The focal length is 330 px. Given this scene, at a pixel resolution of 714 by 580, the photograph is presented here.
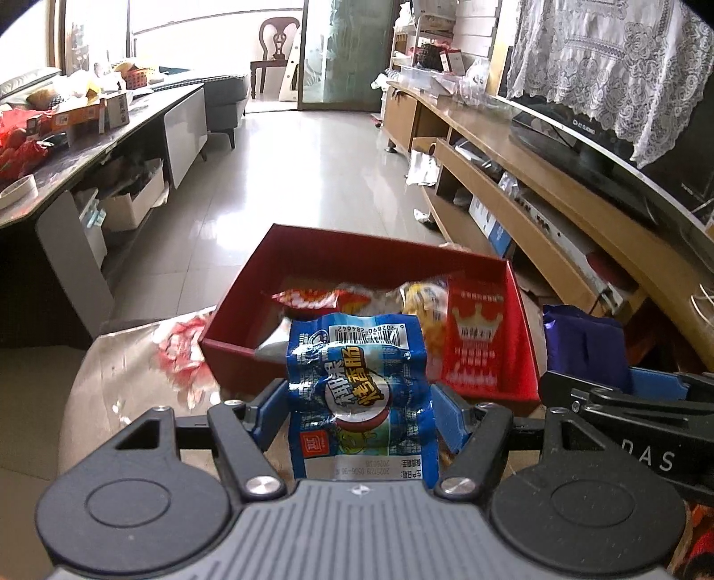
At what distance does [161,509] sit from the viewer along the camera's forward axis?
4.5 centimetres

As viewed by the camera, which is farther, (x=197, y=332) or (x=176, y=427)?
(x=197, y=332)

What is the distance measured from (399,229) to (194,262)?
2.055 feet

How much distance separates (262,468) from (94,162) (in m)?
0.675

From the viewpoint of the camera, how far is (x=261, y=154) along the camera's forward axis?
143.9cm

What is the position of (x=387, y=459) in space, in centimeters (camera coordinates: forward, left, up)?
(13.1, -1.2, -6.3)

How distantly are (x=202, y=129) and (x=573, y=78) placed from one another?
1400mm

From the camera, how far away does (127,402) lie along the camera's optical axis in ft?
0.841

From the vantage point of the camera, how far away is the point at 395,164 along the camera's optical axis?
1457 mm

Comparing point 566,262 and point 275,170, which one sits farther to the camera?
point 275,170

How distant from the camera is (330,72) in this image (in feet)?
6.918

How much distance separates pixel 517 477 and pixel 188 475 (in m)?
0.070

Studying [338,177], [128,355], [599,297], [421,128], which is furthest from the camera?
[338,177]

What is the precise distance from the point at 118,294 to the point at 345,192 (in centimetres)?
85.2

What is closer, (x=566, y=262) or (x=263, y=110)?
(x=566, y=262)

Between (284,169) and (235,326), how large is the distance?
121.1 cm

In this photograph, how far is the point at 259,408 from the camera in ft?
0.347

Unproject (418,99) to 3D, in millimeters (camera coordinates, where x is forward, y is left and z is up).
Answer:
(1007, -213, 755)

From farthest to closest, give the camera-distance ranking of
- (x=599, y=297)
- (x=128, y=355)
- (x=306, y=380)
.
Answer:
(x=599, y=297) → (x=128, y=355) → (x=306, y=380)

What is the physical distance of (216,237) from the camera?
0.910 meters

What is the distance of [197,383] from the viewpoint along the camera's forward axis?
11.22 inches

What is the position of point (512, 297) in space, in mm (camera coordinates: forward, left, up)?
(318, -158, 13)

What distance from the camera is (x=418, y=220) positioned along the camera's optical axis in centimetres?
107.3
